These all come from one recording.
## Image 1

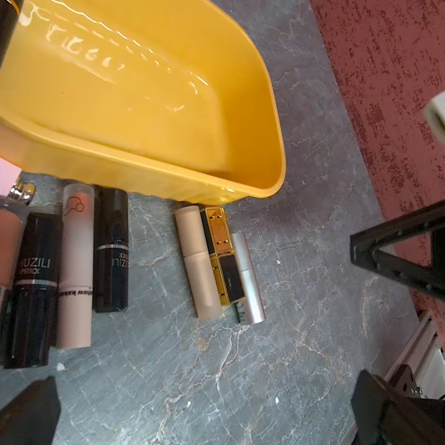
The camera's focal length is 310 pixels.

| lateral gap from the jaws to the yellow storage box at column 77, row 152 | 6.5 cm left |
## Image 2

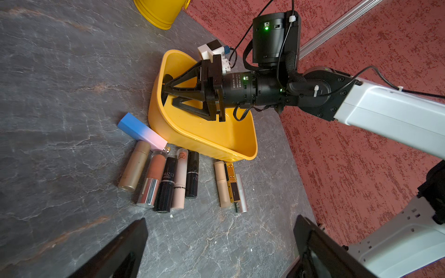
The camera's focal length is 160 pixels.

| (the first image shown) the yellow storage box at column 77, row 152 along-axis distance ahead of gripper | 9.2 cm |
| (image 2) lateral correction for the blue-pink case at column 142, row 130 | left |
